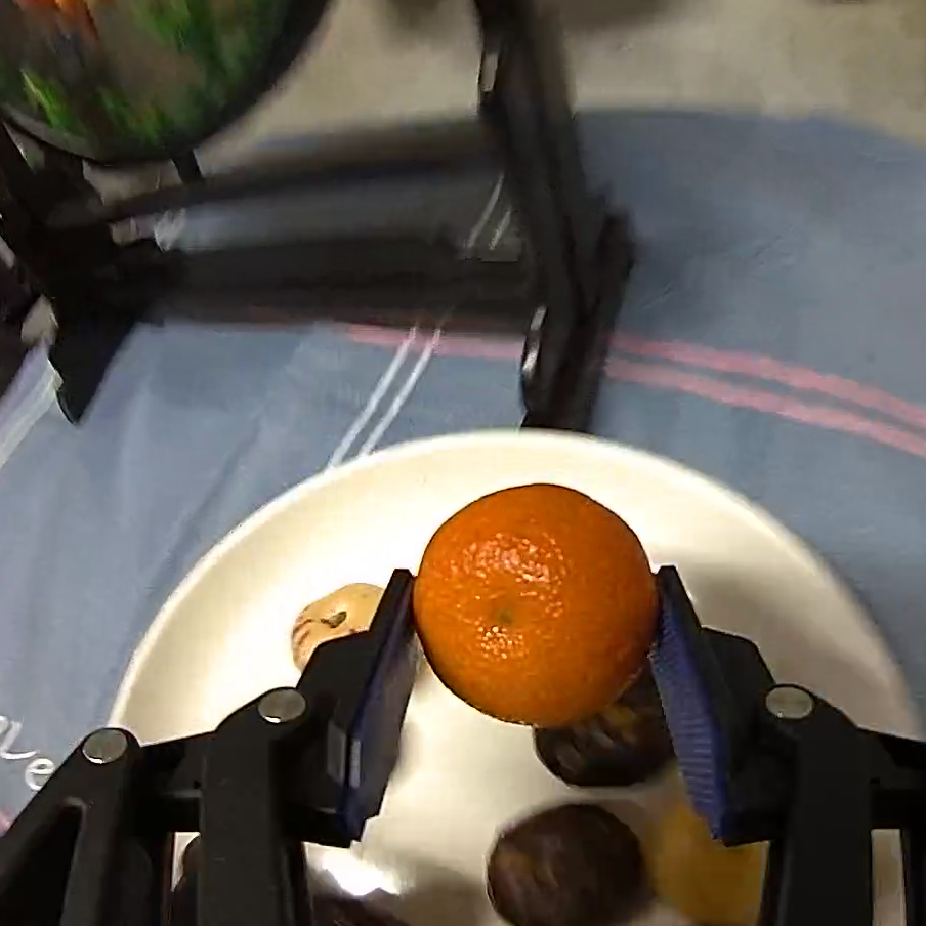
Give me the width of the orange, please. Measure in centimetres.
4.3 cm.

